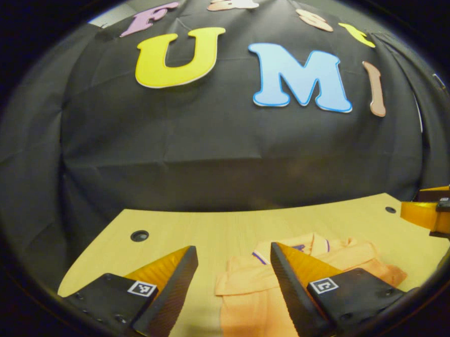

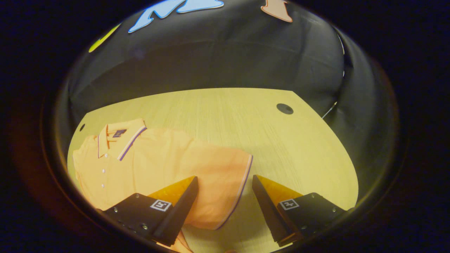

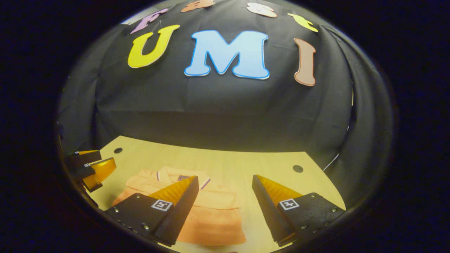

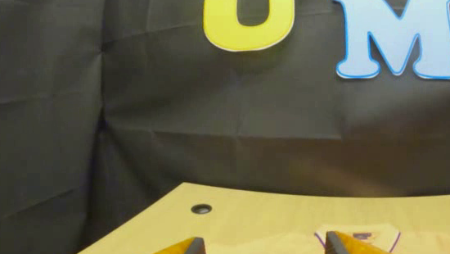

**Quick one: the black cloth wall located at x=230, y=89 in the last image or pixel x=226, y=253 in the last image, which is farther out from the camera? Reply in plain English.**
The black cloth wall located at x=230, y=89 in the last image, I'd say.

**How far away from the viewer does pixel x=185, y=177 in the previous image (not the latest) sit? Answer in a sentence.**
Pixel x=185, y=177 in the previous image (not the latest) sits about 32.2 centimeters away.

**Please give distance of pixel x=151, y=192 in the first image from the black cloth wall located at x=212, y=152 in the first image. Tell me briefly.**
Estimated: 28.5 centimeters.

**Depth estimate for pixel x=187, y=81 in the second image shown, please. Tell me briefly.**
Roughly 32.8 centimeters from the viewpoint.

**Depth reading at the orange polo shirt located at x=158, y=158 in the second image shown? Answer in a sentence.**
The orange polo shirt located at x=158, y=158 in the second image shown sits about 15.8 centimeters away.

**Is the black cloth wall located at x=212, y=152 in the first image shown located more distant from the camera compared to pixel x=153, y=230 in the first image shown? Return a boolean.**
true

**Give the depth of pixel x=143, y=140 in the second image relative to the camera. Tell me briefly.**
18.0 centimeters or so.

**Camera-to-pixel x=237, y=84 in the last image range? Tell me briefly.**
It's roughly 77.7 centimeters from the lens.

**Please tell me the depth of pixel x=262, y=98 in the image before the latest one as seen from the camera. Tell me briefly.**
Looks like 42.2 centimeters.

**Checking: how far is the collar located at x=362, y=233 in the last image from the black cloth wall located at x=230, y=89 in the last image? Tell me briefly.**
The distance is about 57.8 centimeters.

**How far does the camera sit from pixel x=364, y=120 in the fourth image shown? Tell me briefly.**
Close to 63.2 centimeters.

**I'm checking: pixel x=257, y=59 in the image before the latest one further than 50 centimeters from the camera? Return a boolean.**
false

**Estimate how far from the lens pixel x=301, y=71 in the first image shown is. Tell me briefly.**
Estimated at 41.6 centimeters.

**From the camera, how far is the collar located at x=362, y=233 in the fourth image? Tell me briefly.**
Depth: 46.6 centimeters.

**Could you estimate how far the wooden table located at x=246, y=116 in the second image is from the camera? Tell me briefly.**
Around 24.8 centimeters.

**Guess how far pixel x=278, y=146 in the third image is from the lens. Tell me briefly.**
Close to 51.5 centimeters.

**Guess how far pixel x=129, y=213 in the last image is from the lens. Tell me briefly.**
104.3 centimeters or so.

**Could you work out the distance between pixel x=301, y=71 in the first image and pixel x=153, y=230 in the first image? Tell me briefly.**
approx 74.6 centimeters

